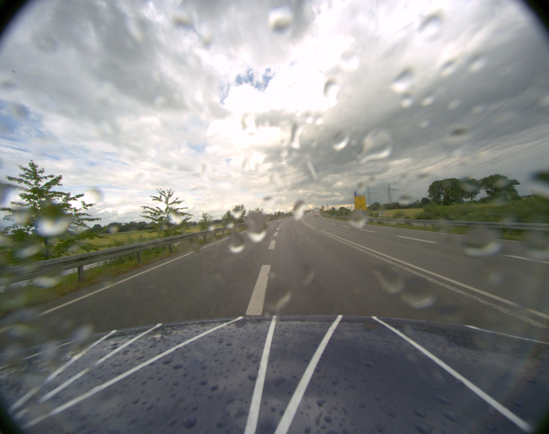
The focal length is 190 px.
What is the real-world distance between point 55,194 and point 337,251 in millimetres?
13833

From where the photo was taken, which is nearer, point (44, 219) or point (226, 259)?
point (226, 259)

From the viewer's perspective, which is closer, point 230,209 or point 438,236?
point 438,236

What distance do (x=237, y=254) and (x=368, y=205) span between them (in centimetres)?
3287

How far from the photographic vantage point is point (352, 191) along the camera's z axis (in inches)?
1416

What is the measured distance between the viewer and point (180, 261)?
24.9 feet

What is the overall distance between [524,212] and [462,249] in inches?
491

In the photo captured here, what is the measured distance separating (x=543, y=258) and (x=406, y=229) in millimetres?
11385

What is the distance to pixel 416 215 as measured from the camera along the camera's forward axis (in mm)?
46829

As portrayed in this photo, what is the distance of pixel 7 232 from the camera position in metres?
8.13

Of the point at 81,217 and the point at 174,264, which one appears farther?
the point at 81,217

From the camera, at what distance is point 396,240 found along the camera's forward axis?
11.3 metres

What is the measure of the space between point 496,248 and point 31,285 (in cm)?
1489

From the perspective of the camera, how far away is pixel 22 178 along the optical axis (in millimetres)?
8969

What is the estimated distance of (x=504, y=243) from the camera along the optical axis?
9290mm

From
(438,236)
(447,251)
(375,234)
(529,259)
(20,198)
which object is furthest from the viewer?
(375,234)

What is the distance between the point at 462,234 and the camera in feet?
41.1

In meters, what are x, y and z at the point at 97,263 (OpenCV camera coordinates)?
(-4.91, 1.22, 5.31)

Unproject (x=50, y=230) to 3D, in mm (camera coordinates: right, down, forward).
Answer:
(-10870, 560, 9322)

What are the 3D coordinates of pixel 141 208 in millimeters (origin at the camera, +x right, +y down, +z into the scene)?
(-12095, -935, 17392)

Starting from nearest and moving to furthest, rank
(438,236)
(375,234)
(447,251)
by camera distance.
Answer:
(447,251) < (438,236) < (375,234)

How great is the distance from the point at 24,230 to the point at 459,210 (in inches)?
1932

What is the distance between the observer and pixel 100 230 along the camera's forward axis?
11216mm
